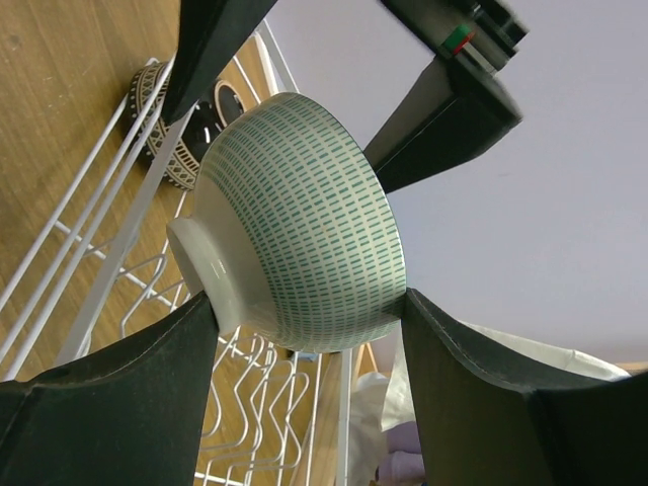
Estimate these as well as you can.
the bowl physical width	6.8 cm
